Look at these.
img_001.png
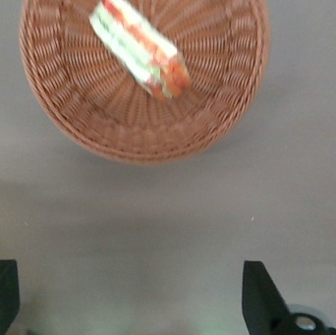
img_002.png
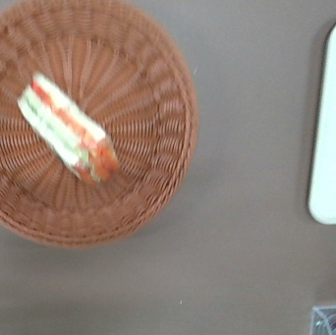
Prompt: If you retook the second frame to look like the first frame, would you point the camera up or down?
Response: Down

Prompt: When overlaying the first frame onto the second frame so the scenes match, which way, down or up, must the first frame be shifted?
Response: Down

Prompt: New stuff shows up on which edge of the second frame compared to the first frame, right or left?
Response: Right

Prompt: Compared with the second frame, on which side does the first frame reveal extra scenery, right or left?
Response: Left

